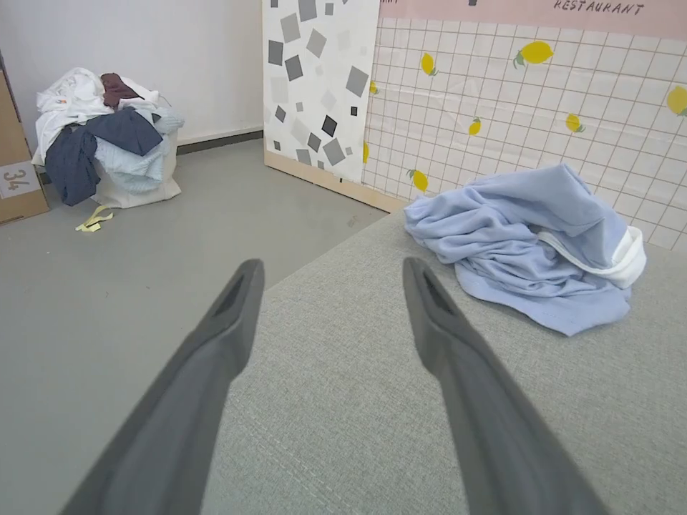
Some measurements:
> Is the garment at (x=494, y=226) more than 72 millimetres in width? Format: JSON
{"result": true}
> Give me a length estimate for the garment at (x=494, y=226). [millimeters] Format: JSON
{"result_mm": 174}
